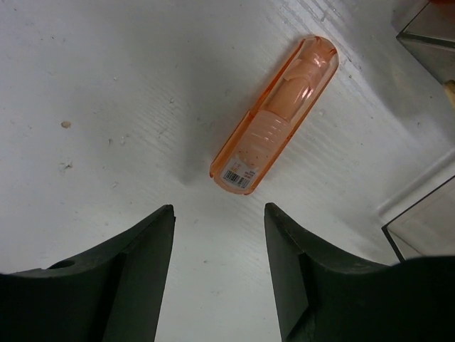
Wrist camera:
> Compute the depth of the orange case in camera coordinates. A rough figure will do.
131 mm
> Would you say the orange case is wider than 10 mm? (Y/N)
Y
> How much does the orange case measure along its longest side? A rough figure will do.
85 mm
